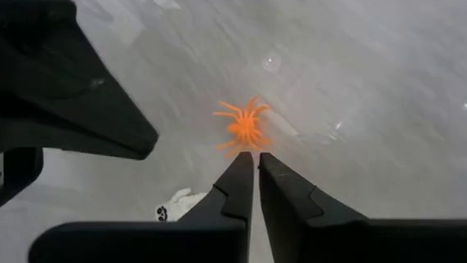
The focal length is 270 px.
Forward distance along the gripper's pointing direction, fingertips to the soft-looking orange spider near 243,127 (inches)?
1.5 in along the approach axis.
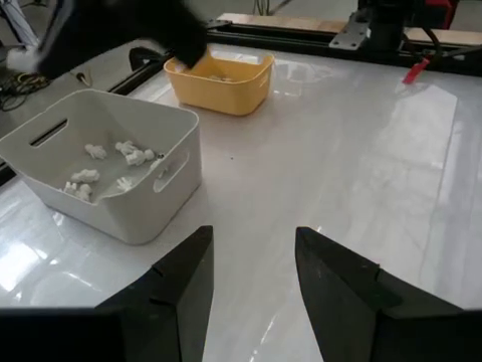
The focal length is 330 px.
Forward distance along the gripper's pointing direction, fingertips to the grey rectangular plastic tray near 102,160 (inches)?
12.5 in along the approach axis.
